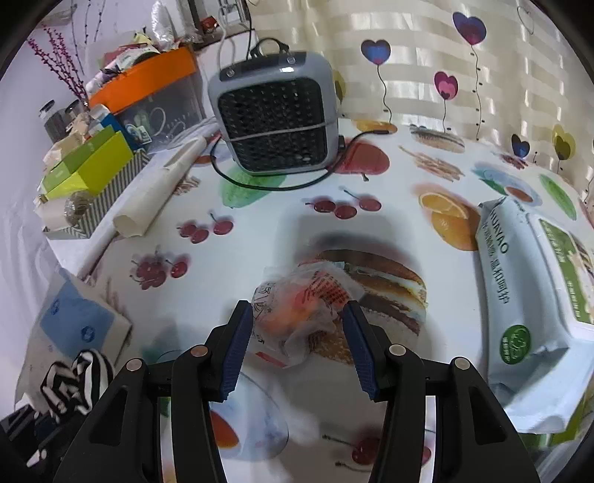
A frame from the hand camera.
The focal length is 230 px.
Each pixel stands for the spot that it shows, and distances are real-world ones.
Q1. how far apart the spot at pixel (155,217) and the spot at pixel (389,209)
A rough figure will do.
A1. 26 cm

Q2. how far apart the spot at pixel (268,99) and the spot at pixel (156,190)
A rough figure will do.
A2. 17 cm

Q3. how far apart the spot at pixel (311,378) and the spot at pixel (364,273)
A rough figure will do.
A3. 8 cm

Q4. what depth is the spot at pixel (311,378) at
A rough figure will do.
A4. 12 cm

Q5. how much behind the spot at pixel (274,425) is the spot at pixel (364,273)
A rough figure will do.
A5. 5 cm

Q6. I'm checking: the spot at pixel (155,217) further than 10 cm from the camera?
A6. Yep

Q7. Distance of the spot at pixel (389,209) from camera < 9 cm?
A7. Nope

